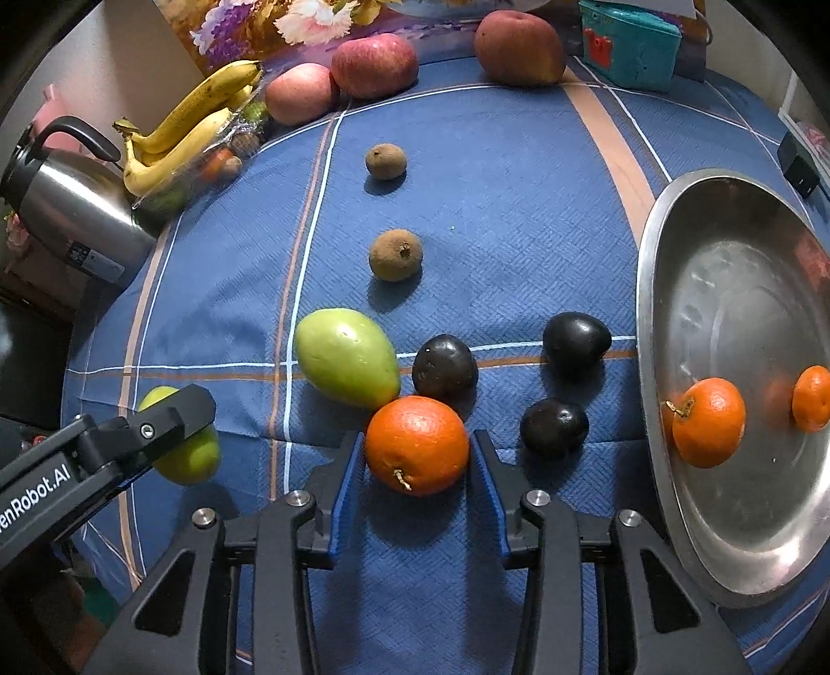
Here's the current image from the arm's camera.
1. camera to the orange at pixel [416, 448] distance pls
10.4 cm
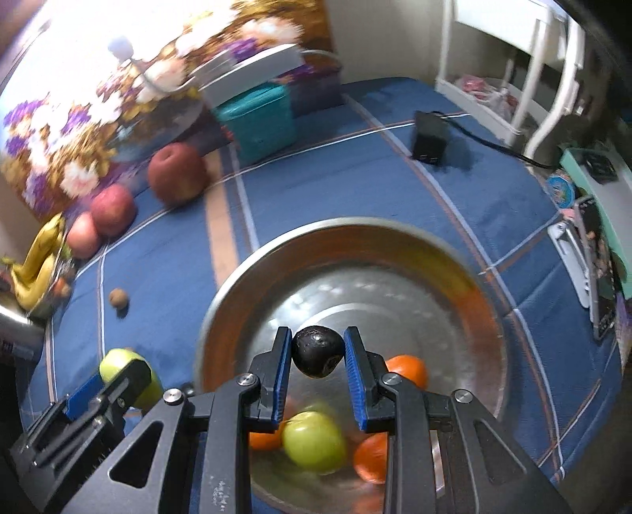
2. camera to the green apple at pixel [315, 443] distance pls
12.4 cm
